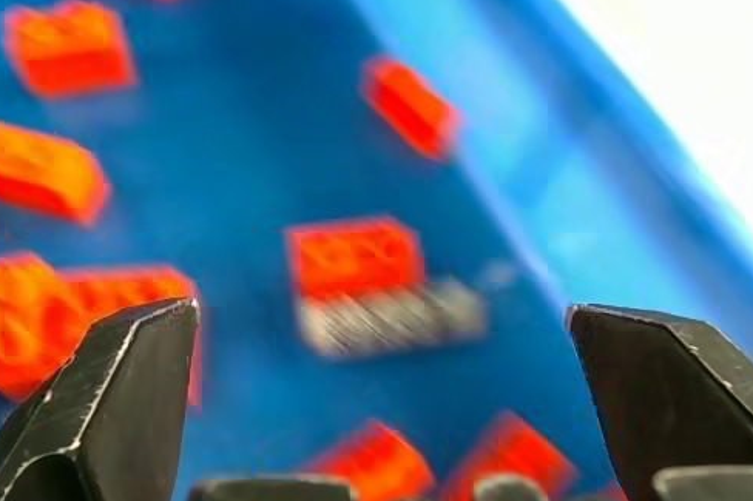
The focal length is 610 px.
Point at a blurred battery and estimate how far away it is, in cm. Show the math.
Position in the image: (394, 318)
Edge pixels: (301, 333), (484, 308)
Span in the image = sqrt((484 - 301)^2 + (333 - 308)^2) = 185 px
True span ≈ 5.3 cm
Depth = focal length * true span / span in the image = 610 * 5.3 / 185 = 17.5 cm
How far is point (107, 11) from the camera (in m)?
0.22
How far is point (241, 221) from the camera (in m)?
0.18
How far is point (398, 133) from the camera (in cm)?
20.3
